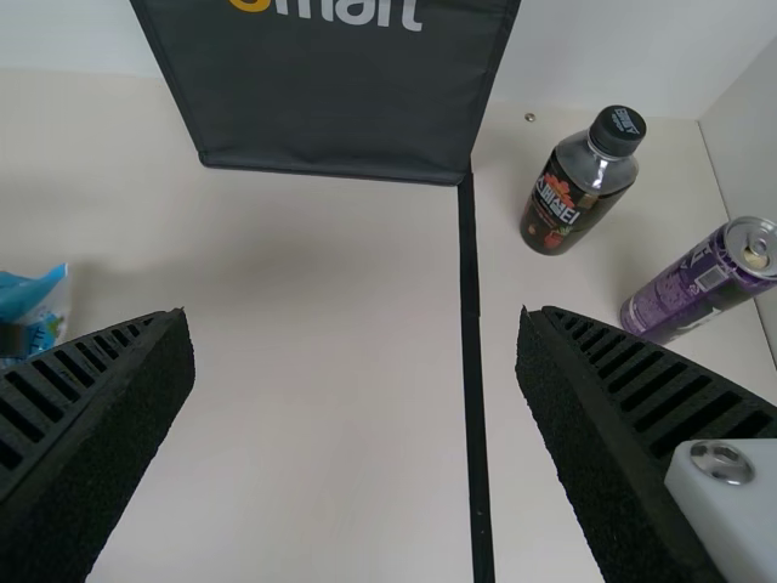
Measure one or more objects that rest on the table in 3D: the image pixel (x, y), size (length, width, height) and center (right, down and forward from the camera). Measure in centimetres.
- dark plastic bottle: [588, 171], [6.4, 5.4, 16.5], [17.5, -8.9, 44.6] cm

